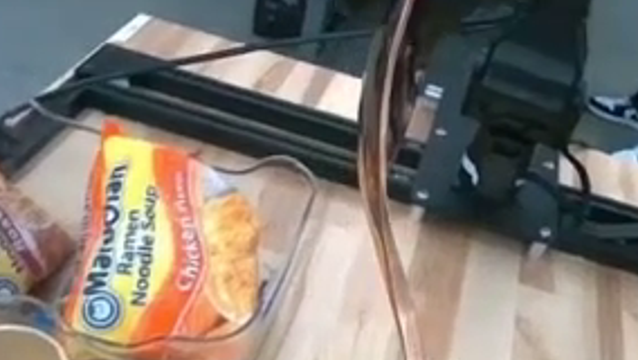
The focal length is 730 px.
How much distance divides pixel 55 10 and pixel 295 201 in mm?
2223

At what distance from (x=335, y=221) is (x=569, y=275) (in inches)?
7.96

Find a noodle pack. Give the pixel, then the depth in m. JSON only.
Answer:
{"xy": [167, 250], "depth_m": 0.413}

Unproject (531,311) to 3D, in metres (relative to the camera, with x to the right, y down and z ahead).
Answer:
(0.167, 0.103, 0.557)

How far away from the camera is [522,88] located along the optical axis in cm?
54.3

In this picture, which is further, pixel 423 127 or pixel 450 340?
pixel 423 127

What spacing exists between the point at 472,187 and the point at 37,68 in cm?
195.7

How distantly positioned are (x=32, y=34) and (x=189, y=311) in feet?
7.407

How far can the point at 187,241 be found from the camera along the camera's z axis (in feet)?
1.389

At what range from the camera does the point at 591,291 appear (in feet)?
1.928

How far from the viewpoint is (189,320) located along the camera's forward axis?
409mm

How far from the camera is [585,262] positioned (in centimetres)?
61.8

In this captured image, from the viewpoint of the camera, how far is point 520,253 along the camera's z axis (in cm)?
61.3

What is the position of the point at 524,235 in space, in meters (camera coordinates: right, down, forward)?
(0.174, 0.047, 0.607)

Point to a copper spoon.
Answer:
[378, 172]

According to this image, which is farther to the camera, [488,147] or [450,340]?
[488,147]

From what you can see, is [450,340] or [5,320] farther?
[450,340]

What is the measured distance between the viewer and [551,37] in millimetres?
527

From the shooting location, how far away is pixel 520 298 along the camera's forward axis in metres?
0.568
